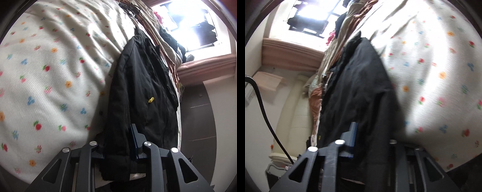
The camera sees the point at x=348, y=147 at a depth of 0.07 metres.
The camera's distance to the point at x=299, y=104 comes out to 1.38 metres.
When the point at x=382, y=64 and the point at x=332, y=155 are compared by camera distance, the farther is the point at x=382, y=64.
